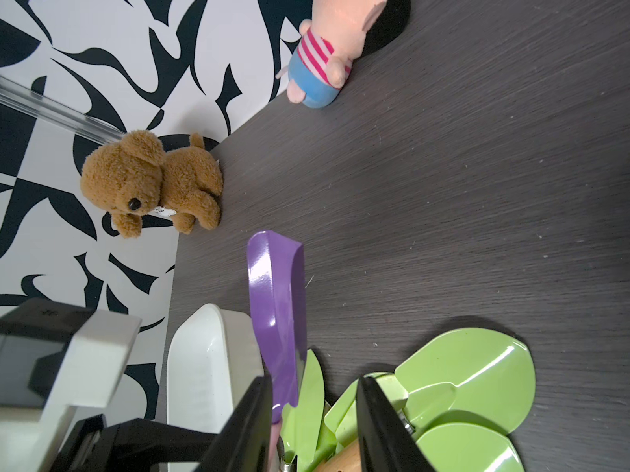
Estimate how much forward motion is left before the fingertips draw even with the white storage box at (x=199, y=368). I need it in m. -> 0.232
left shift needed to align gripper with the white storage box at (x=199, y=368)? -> Yes
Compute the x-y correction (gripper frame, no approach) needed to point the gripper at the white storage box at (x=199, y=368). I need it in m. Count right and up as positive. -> (-0.194, -0.280)
